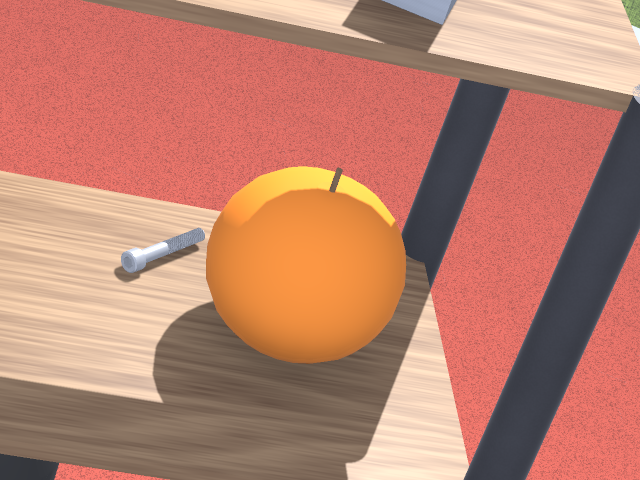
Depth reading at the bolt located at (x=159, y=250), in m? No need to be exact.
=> ~0.89 meters
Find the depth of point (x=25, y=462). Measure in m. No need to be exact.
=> ~1.06 meters
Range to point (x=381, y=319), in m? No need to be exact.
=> ~0.84 meters
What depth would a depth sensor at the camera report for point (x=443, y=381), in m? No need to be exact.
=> ~0.88 meters
